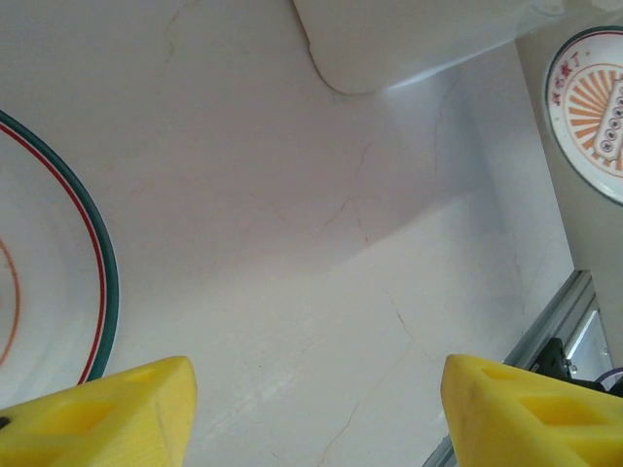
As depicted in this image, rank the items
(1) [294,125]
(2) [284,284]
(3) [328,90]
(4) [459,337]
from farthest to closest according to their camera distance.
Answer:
(4) [459,337], (3) [328,90], (1) [294,125], (2) [284,284]

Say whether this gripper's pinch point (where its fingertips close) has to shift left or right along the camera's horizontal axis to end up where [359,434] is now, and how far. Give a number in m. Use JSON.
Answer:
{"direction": "right", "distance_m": 0.033}

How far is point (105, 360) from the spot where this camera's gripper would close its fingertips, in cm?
11.9

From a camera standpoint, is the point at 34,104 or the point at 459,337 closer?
the point at 34,104

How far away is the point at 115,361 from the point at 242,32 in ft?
0.71

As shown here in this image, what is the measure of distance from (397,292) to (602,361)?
0.54 m

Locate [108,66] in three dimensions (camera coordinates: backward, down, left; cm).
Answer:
(-19.9, -8.7, 10.7)

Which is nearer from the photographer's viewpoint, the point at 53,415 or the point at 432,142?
the point at 53,415

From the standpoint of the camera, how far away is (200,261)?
21.7 centimetres

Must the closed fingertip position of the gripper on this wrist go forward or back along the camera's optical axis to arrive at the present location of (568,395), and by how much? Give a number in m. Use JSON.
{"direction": "back", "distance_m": 0.024}

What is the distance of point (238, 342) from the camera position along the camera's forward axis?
22.4 cm

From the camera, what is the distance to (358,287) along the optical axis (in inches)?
11.54

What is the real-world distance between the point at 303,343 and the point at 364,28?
0.701 feet

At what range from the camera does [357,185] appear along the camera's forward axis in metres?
0.31

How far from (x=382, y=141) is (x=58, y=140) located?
0.24m

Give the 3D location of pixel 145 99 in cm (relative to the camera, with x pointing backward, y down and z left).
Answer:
(-20.9, -7.3, 9.2)

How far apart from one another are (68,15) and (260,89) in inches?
4.41

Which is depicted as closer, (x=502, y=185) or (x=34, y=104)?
(x=34, y=104)

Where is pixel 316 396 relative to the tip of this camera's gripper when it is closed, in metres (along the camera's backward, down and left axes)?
(-0.161, 0.074, -0.002)

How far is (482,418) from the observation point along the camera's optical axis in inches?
2.89

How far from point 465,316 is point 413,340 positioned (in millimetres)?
89

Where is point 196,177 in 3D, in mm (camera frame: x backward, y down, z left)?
(-222, -32, 67)

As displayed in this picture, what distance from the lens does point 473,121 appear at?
450 mm

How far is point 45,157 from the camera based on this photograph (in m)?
0.16

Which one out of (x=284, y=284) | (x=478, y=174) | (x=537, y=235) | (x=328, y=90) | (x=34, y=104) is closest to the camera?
(x=34, y=104)

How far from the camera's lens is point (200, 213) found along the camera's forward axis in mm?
221

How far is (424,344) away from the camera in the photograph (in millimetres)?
335
